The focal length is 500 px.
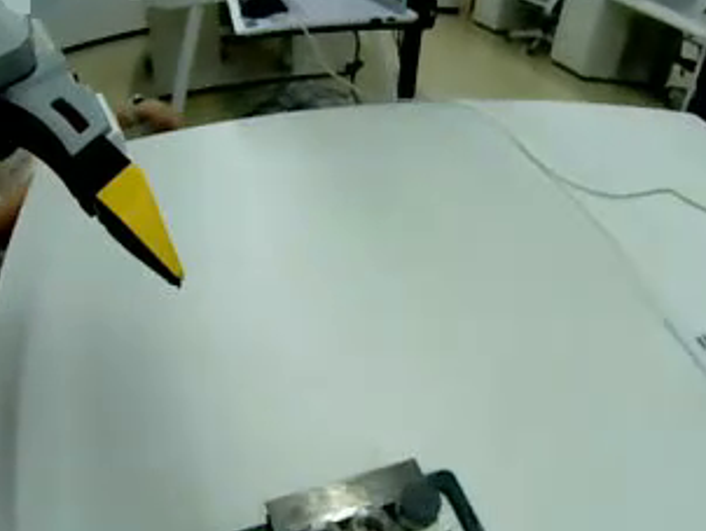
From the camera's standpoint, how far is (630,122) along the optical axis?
732mm

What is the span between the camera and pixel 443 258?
41.8 centimetres

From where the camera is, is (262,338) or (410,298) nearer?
(262,338)

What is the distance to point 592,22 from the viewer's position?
10.131 ft

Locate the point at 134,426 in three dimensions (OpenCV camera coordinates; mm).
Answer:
(-140, 98, 282)

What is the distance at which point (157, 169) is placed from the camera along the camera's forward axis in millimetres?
514

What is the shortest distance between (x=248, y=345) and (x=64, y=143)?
203mm

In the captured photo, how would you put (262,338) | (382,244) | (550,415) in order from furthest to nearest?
(382,244)
(262,338)
(550,415)

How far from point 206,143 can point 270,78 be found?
2449 mm

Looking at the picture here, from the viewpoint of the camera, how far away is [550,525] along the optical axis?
0.243m

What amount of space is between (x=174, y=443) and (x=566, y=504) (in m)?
0.243

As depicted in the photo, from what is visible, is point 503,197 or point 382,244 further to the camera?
point 503,197

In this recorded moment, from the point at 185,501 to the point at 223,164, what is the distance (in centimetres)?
36.7

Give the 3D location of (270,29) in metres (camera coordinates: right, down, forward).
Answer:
(-0.117, -0.326, 0.623)

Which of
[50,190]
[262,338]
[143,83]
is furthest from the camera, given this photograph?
[143,83]

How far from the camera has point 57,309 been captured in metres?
0.352

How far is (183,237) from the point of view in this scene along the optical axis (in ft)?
1.394

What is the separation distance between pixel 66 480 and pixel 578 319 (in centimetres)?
39.2

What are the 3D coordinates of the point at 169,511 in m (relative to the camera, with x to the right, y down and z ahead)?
(-0.106, 0.135, 0.242)

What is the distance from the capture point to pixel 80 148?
17.1 cm

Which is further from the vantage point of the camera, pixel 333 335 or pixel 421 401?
pixel 333 335

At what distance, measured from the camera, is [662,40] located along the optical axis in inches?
128.04

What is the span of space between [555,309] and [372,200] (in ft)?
0.662
